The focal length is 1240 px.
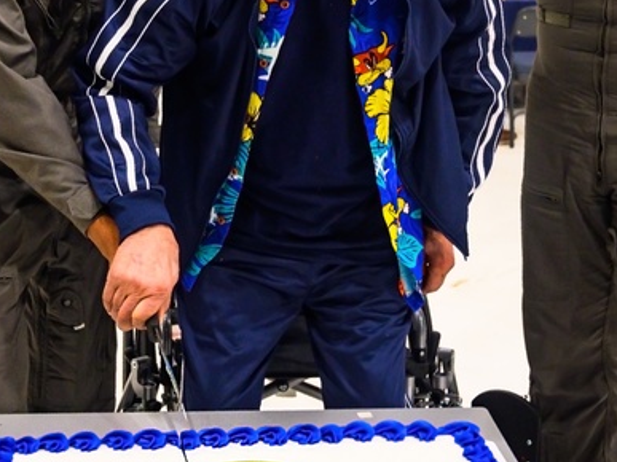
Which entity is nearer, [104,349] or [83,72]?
[83,72]

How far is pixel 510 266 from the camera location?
4.67m

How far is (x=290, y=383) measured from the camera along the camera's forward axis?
2132 millimetres

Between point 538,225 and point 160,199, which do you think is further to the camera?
point 538,225

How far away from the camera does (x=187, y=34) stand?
1.72 metres

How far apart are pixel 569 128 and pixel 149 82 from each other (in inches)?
38.3

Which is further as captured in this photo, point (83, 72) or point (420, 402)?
point (420, 402)

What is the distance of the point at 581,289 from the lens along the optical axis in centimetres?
247

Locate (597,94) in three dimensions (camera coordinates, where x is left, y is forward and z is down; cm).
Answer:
(-54, 233, -26)

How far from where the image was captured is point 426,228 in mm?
1926

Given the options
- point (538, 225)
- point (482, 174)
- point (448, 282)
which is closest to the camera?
point (482, 174)

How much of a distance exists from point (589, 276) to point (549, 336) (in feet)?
0.52

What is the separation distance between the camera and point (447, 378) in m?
2.14

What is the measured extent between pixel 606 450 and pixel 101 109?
1.41m

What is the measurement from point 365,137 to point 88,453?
2.05ft

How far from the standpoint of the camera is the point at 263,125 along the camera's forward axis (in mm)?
1828

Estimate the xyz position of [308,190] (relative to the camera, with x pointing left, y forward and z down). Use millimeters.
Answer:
(0, 1857, -61)

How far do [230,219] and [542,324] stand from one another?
93 cm

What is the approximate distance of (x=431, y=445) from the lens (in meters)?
1.53

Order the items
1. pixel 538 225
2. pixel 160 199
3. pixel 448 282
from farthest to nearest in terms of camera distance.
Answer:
pixel 448 282, pixel 538 225, pixel 160 199

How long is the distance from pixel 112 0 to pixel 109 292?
0.41 metres

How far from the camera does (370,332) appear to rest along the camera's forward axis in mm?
1901

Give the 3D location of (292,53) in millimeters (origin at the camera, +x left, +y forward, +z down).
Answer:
(23, 1780, -256)
